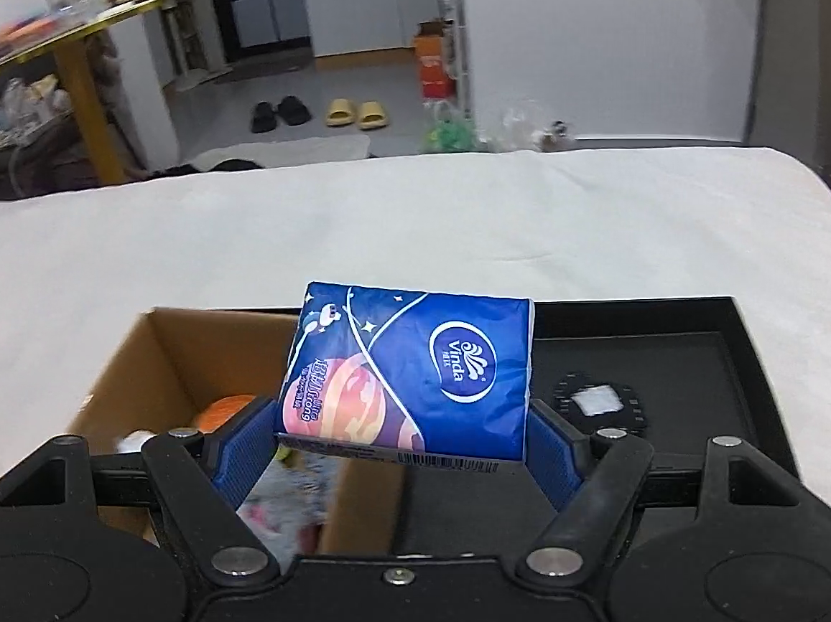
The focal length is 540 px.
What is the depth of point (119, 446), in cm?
26.3
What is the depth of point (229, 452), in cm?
10.1
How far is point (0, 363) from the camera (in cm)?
43.9
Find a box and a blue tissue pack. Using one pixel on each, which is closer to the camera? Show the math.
Box: at (155, 379), depth: about 30.5 cm
Blue tissue pack: at (414, 376), depth: about 12.7 cm
Depths: 12.7 < 30.5
Answer: blue tissue pack
